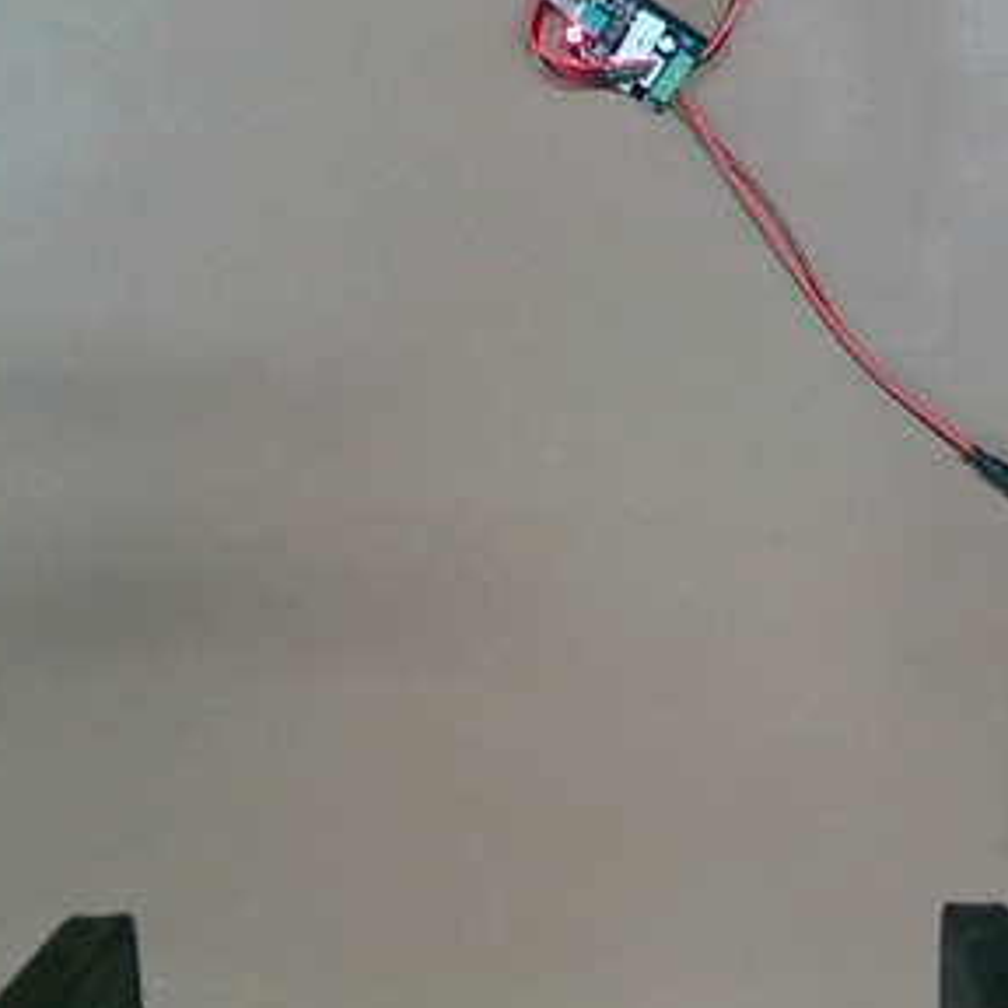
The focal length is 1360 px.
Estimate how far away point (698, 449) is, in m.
0.572
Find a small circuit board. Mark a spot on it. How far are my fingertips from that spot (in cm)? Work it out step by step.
Where the fingertips would meet: at (549, 941), depth: about 16.4 cm
Small circuit board: at (628, 36), depth: about 53.1 cm
Forward = object depth - fingertip depth = 53.1 - 16.4 = 36.7 cm
Right of the fingertips: about 0.8 cm
Down from the fingertips: about -21.6 cm
Total distance = sqrt(forward^2 + right^2 + down^2) = sqrt(36.7^2 + 0.8^2 + (-21.6)^2) = 42.6 cm
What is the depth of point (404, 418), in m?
0.569
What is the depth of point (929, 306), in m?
0.562
